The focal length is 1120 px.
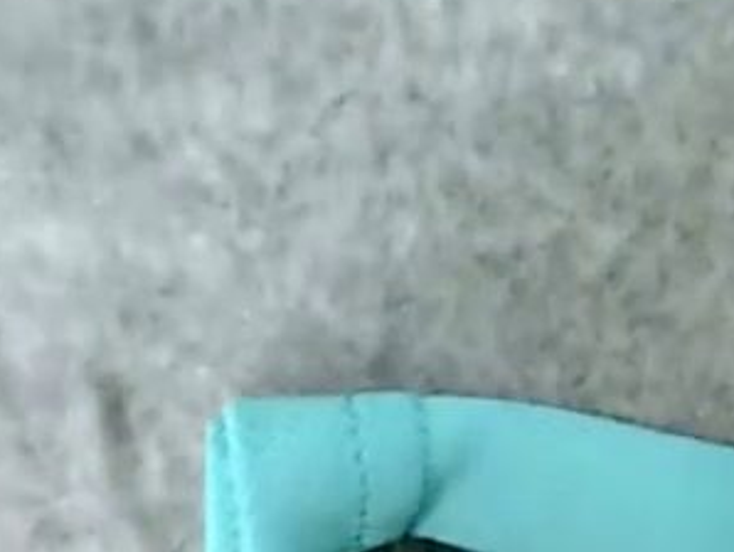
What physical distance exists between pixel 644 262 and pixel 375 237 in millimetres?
26

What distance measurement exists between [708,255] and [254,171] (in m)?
0.044

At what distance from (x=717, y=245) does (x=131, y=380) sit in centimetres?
6.0

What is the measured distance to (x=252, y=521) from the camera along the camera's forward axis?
0.113m

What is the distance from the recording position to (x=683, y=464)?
0.368ft

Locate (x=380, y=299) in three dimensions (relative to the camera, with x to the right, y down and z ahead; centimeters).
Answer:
(0.1, 0.2, 11.1)

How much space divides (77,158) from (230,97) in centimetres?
1.6

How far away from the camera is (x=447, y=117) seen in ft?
0.347

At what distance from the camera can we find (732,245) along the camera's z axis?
4.20 inches

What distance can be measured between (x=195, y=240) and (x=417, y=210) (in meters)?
0.022

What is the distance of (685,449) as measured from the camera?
0.367ft

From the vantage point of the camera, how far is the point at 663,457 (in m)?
0.112

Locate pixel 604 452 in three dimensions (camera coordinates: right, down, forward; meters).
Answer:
(0.024, 0.018, 0.112)

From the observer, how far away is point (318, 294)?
11.1 cm

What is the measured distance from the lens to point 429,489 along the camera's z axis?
0.374ft

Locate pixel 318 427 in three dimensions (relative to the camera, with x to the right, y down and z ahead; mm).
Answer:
(-5, 15, 112)

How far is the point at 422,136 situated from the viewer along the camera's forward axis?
106 mm
